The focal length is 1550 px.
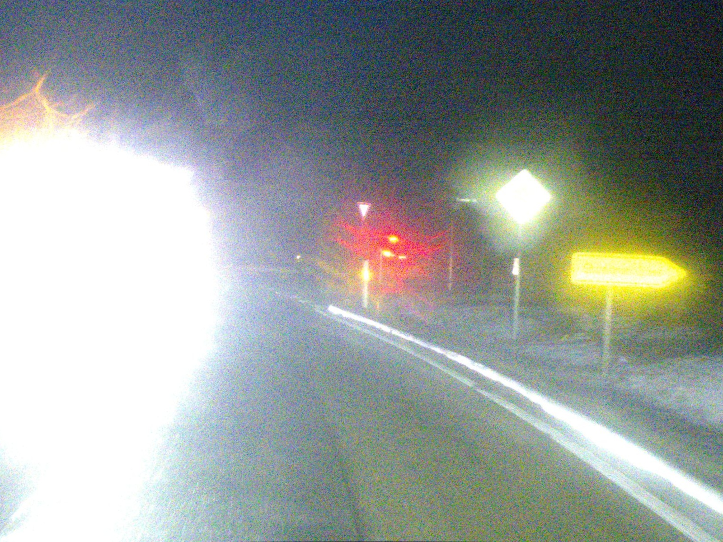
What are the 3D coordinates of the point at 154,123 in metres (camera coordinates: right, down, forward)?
(-10.23, -7.23, 76.51)

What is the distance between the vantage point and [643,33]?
2323 centimetres

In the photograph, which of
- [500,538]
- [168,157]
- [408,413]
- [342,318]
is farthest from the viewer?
[168,157]

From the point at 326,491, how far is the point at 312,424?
11.9 ft

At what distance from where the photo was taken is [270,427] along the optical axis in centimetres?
1263

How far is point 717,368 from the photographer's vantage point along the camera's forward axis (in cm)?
1717

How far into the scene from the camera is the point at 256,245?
77.4m

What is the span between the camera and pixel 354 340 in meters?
24.1

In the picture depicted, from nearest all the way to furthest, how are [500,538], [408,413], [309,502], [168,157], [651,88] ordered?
[500,538], [309,502], [408,413], [651,88], [168,157]

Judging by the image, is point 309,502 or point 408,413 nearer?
point 309,502

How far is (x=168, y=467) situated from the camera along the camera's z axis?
10.7 metres

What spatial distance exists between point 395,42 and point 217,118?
54.4m

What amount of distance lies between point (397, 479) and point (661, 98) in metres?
16.6

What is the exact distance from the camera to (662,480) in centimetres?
1001

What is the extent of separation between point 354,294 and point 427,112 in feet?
33.5

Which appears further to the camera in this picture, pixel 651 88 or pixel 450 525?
pixel 651 88

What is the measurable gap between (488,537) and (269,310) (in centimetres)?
6929

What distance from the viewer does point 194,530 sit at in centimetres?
824

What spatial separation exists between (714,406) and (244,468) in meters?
5.54

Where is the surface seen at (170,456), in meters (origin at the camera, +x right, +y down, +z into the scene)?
(-1.37, 1.32, 11.10)

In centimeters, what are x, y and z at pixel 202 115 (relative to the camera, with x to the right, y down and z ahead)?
(-789, -767, 7674)

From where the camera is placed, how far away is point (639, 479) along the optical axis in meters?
10.3

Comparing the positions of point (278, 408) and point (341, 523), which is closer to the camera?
point (341, 523)
